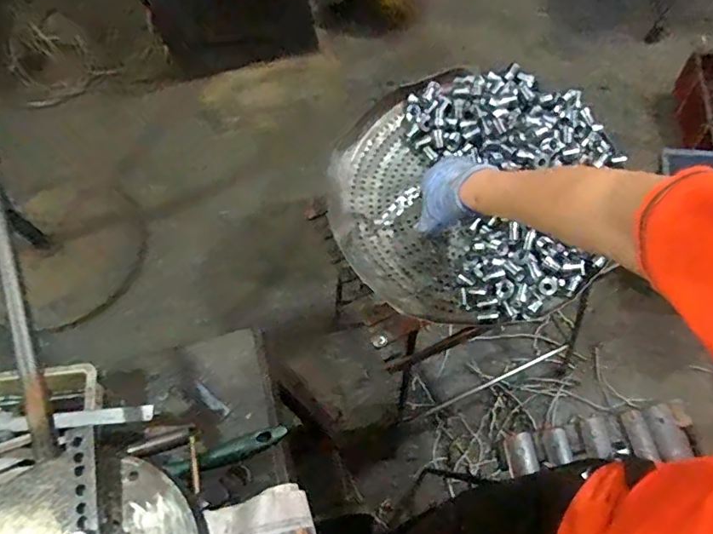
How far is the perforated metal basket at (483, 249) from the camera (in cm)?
68.8
